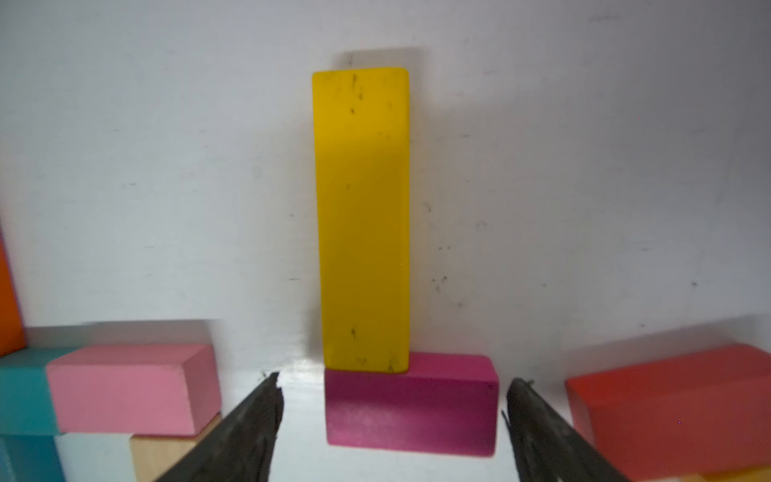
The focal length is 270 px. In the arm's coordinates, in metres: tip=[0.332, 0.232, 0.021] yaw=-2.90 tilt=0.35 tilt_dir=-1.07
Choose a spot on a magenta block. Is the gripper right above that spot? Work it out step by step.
Magenta block: pixel (410, 410)
Where the gripper would land: (399, 393)
Gap right in the picture ~ 0.004 m
Gap up in the picture ~ -0.006 m
Picture right, in the arm's axes = (cos(yaw), sin(yaw)) = (cos(-2.90), sin(-2.90)) = (-0.971, -0.239)
Picture up, in the arm's axes = (-sin(yaw), cos(yaw)) = (0.239, -0.971)
Move = gap right * picture right + gap up * picture up = 0.004 * (-0.971, -0.239) + (-0.006) * (0.239, -0.971) = (-0.005, 0.005) m
Goal = tip + move = (0.332, 0.232) + (-0.005, 0.005) = (0.327, 0.237) m
Length of the move = sqrt((-0.005)**2 + 0.005**2) = 0.007 m
Lined up (within 0.02 m)? 0.007 < 0.02, so yes
